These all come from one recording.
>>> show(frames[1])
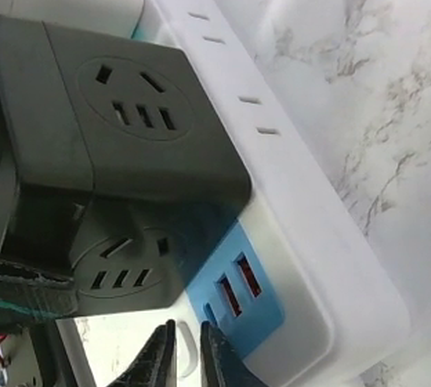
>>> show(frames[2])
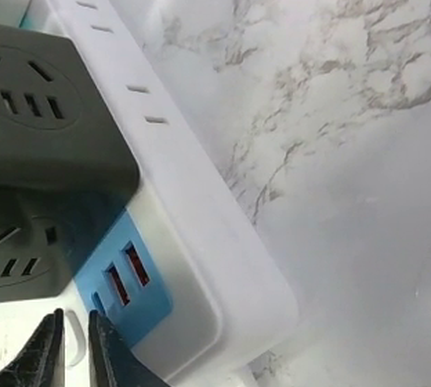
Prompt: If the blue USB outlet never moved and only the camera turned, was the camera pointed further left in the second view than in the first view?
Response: No.

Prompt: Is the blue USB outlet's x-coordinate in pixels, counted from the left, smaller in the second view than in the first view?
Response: Yes.

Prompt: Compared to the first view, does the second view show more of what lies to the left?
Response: No.

